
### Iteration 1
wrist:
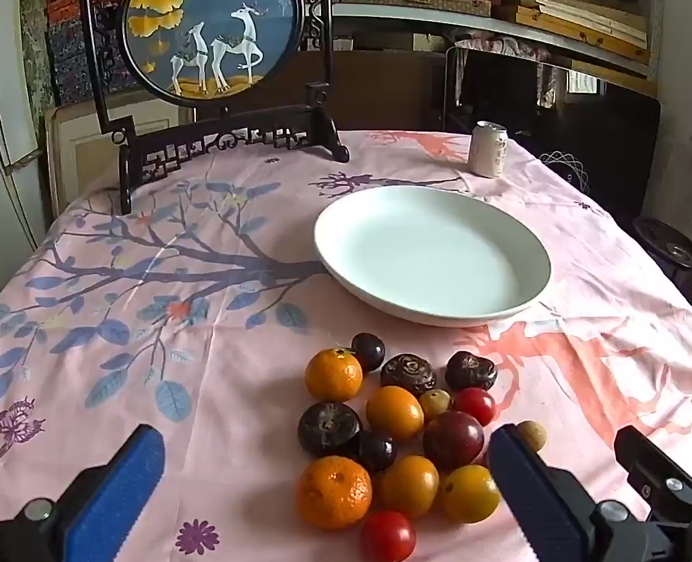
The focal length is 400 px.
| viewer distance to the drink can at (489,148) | 62.2 cm. |
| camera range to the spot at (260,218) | 49.5 cm. |
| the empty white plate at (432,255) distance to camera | 43.0 cm. |

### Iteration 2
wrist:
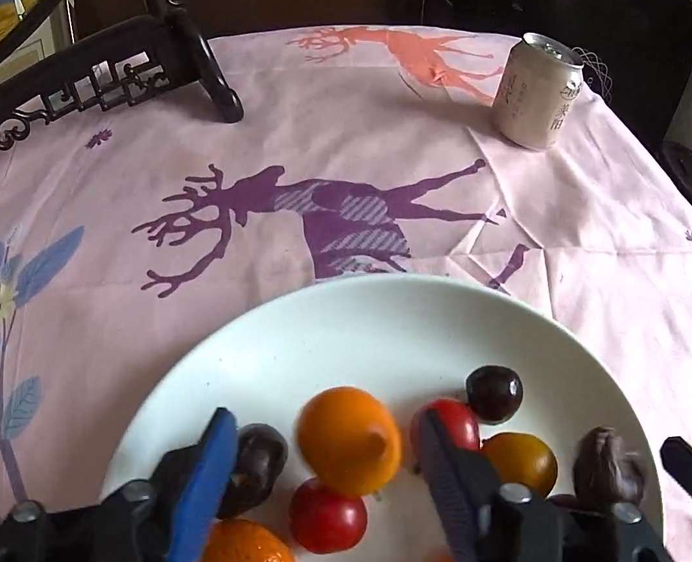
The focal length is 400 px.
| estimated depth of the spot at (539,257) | 22.6 cm. |
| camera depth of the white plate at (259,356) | 16.7 cm. |
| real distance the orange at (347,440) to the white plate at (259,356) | 6.2 cm. |

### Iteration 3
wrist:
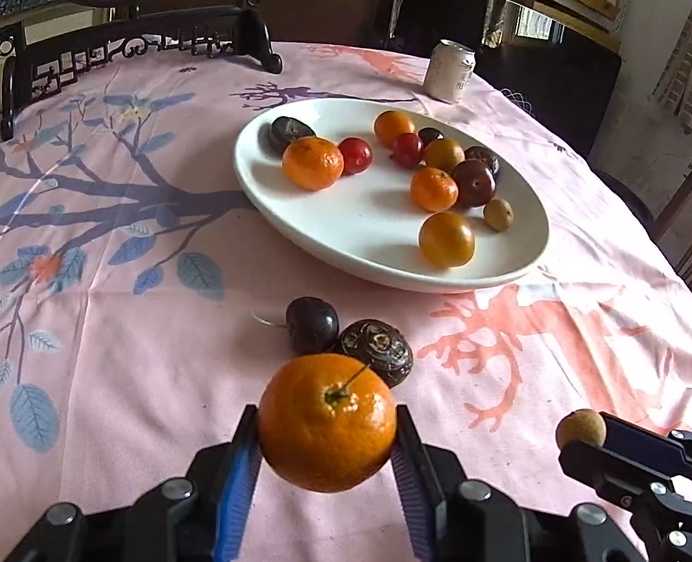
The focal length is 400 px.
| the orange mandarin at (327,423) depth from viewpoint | 9.3 cm. |
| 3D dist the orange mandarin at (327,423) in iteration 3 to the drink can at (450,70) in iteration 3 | 55.7 cm. |
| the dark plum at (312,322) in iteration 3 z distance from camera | 19.6 cm. |
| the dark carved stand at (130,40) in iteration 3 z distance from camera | 40.8 cm. |
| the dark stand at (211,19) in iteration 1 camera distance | 49.8 cm. |
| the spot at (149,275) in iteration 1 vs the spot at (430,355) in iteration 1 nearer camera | The spot at (430,355) in iteration 1. |
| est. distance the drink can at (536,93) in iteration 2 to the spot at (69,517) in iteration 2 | 35.1 cm. |
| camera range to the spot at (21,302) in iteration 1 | 35.0 cm. |
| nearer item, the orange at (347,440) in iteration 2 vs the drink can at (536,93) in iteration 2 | The orange. |
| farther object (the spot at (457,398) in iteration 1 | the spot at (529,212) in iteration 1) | The spot at (529,212) in iteration 1. |
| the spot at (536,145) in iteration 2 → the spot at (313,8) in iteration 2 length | 75.6 cm. |
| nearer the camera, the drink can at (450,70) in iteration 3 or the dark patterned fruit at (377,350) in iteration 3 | The dark patterned fruit. |
